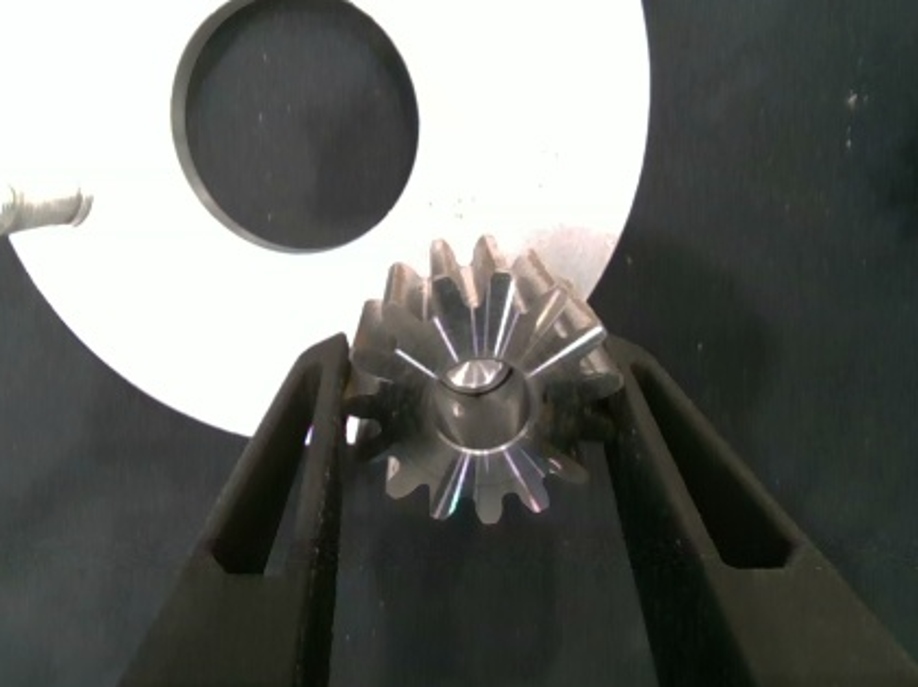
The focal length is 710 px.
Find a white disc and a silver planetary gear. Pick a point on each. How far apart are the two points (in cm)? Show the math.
White disc: pixel (199, 308), depth ≈ 15.9 cm
Silver planetary gear: pixel (478, 356), depth ≈ 10.7 cm
Gap in the image plane ≈ 5.9 cm
Depth gap = 15.9 - 10.7 = 5.2 cm
Total distance = √(gap in the image plane² + depth gap²) = √(5.9² + 5.2²) = 7.9 cm
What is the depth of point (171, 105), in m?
0.14
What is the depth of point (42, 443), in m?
0.18
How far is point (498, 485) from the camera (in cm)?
11.3
